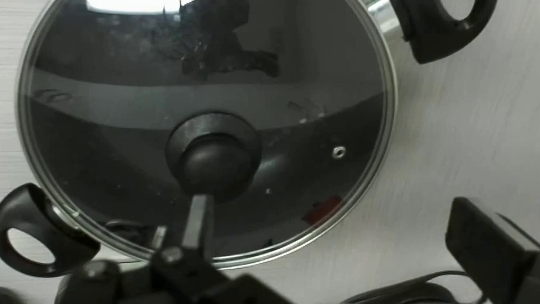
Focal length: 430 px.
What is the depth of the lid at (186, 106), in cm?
26.6
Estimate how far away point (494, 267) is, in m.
0.132
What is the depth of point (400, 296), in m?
0.494
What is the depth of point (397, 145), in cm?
41.8
